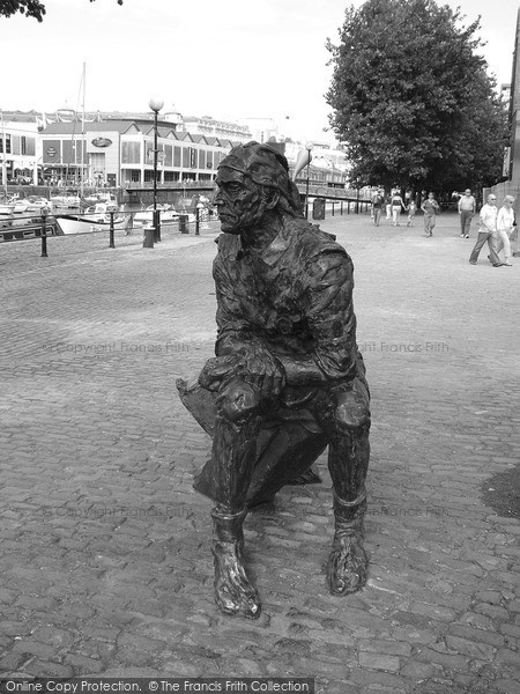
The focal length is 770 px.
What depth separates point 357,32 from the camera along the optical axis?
40812 millimetres

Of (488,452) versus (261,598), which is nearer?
(261,598)

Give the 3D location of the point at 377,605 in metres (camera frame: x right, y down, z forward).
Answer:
(0.48, 1.05, 3.12)

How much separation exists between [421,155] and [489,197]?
2542 cm

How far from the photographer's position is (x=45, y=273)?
49.1ft

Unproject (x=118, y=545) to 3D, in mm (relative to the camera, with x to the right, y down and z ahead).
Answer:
(-664, 930, 3592)

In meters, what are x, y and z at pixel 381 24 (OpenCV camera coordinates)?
(6.36, -16.80, 39.97)

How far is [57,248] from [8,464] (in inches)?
692

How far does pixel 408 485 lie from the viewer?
4.45 meters

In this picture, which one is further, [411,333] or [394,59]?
[394,59]

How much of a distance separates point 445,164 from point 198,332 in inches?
1586

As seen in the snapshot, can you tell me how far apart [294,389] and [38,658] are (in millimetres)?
1396

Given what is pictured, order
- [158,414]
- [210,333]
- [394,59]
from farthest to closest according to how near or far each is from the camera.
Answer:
[394,59]
[210,333]
[158,414]

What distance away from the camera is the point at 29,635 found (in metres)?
2.83

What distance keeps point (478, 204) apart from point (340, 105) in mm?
30987

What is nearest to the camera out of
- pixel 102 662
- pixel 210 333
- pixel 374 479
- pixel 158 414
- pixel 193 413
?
pixel 102 662

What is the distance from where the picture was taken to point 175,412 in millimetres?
5855

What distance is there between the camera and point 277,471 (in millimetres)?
3471

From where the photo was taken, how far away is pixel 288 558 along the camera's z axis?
11.5 feet

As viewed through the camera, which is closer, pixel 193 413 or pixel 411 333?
pixel 193 413

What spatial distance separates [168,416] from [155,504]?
5.50 feet

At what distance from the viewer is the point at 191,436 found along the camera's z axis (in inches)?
207

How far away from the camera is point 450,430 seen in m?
5.50
